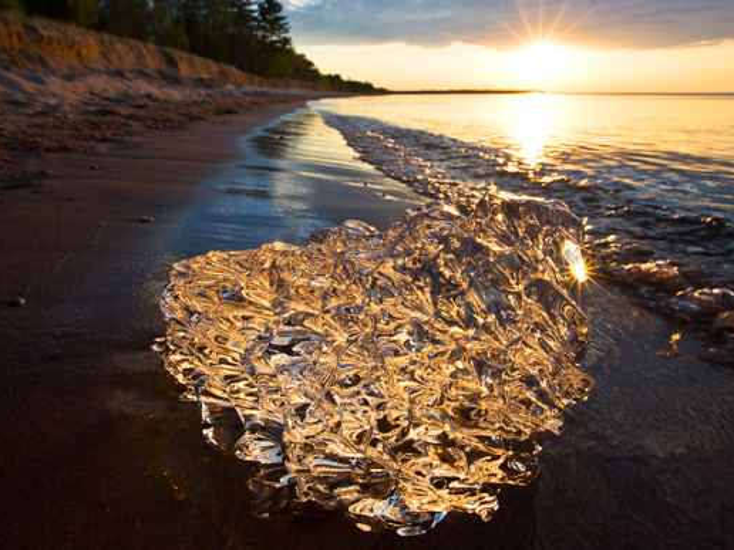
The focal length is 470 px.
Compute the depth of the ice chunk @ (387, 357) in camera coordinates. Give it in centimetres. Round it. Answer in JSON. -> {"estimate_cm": 43}
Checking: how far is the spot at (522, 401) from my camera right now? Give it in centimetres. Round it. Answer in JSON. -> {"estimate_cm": 43}
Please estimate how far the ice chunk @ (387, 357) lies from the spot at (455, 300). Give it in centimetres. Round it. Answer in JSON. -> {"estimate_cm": 8}
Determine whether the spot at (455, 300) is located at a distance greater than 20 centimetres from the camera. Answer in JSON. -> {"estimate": true}
